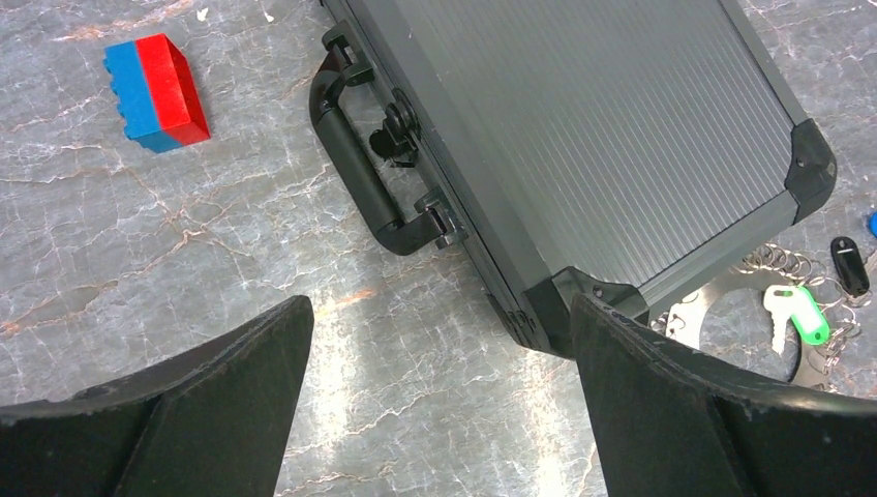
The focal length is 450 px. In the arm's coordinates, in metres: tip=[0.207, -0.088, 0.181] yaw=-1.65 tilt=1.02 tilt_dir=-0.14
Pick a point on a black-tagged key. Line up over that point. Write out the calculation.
Black-tagged key: pixel (845, 251)
Spot straight below the gripper: (417, 309)
Error right in the picture ≈ 0.347 m
Error up in the picture ≈ 0.044 m
Picture right, in the arm's axes = (cos(yaw), sin(yaw)) = (cos(-1.65), sin(-1.65)) = (-0.079, -0.997)
Picture up, in the arm's axes = (-sin(yaw), cos(yaw)) = (0.997, -0.079)
Move = error right * picture right + error up * picture up = 0.347 * (-0.079, -0.997) + 0.044 * (0.997, -0.079) = (0.016, -0.349) m
Goal = tip + move = (0.207, -0.088) + (0.016, -0.349) = (0.223, -0.437) m
Distance to move = sqrt(0.016^2 + (-0.349)^2) = 0.349 m
Lined up before moving (within 0.02 m)? 0.349 >= 0.02, so no
